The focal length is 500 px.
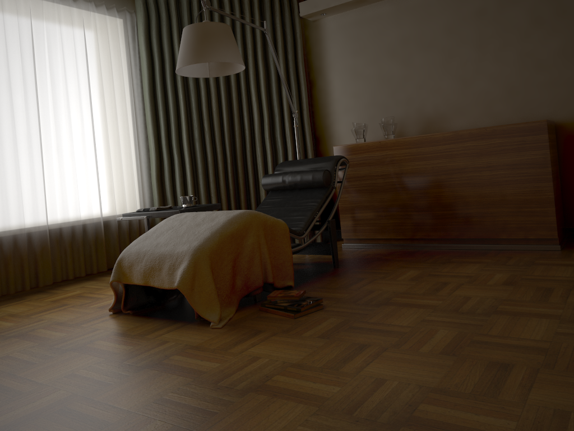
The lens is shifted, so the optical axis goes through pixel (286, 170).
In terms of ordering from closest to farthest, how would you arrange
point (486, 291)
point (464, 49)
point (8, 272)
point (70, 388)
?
point (70, 388) < point (486, 291) < point (8, 272) < point (464, 49)

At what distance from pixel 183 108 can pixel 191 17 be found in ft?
2.89

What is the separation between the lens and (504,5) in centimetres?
389

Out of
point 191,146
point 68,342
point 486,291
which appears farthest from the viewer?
point 191,146

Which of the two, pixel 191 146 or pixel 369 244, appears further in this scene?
pixel 191 146

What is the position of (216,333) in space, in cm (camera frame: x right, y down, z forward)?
(-32, 74, 226)

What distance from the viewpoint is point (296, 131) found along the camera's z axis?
13.8 feet

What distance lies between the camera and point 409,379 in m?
1.60

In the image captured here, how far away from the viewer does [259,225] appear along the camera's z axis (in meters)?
2.82

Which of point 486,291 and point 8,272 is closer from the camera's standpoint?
point 486,291

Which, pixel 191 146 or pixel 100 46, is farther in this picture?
pixel 191 146

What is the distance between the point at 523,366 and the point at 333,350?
0.67m

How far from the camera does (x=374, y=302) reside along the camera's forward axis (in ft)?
8.32

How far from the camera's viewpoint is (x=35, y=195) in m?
3.62

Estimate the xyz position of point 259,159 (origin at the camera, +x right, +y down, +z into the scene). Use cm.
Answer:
(-26, -11, 468)

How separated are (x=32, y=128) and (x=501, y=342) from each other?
3387 millimetres

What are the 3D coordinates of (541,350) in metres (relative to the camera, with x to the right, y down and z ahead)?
(0.89, 0.63, 1.73)

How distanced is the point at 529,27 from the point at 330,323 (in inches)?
114

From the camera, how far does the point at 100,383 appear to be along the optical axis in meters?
1.81

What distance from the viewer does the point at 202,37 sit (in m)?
3.04

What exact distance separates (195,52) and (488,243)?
2481 millimetres

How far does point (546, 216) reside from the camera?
134 inches

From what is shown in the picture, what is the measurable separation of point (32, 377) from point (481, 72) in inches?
145
